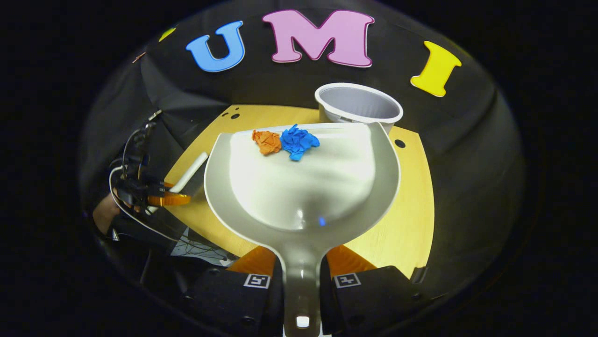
**Question:** Estimate how far from the lens the blue paper wad seen at column 298, row 141 is. Say it as you would aloud.
**Answer:** one hundred fifty-eight millimetres

**Question:** Point column 393, row 182 or the pale dustpan seen at column 303, row 187: which one is farther away from the camera?
**Answer:** the pale dustpan seen at column 303, row 187

**Question:** point column 175, row 177 vs point column 364, row 188, which is further away
**Answer:** point column 175, row 177

**Question:** Estimate the camera's range to point column 350, row 145. Say it as you would aloud.
**Answer:** one hundred fifty-four millimetres

**Question:** What's the distance from my viewpoint to point column 302, row 243? Say it as you would aloud.
**Answer:** one hundred ten millimetres

**Question:** At what distance from the camera does point column 258, row 250 appear? Say it as you would aloud.
**Answer:** one hundred one millimetres

**Question:** Any idea how far the pale dustpan seen at column 303, row 187 is from the blue paper wad seen at column 298, row 141? Say it as you would aloud.
**Answer:** fifty-seven millimetres

**Question:** Judge whether point column 291, row 224 lies more than 330 millimetres away from the camera.
**Answer:** no

